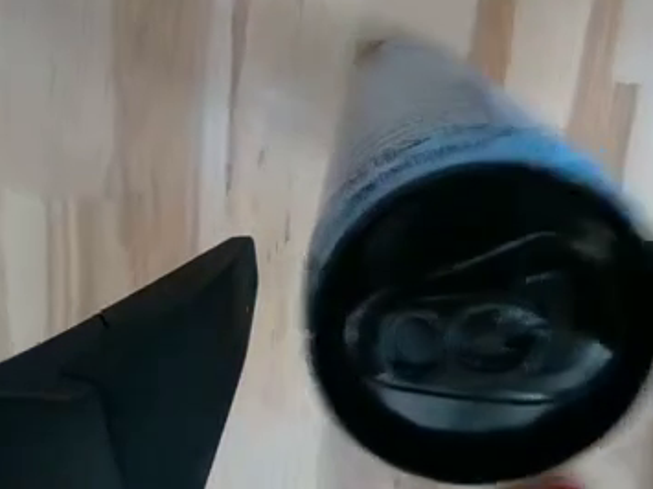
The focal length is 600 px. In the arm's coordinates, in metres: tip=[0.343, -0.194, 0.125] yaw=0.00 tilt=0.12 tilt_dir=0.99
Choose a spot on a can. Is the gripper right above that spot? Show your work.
Can: pixel (481, 324)
Where the gripper would land: (462, 260)
Error right in the picture: about 0.000 m
Error up in the picture: about -0.001 m
Picture right, in the arm's axes = (cos(yaw), sin(yaw)) = (cos(0.00), sin(0.00)) = (1.000, 0.000)
Picture up, in the arm's axes = (-sin(yaw), cos(yaw)) = (0.000, 1.000)
Move = error right * picture right + error up * picture up = 0.000 * (1.000, 0.000) + (-0.001) * (0.000, 1.000) = (0.000, -0.001) m
Goal = tip + move = (0.343, -0.194) + (0.000, -0.001) = (0.343, -0.195) m
Length of the move = sqrt(0.000^2 + (-0.001)^2) = 0.001 m
Lined up (within 0.02 m)? 0.001 < 0.02, so yes
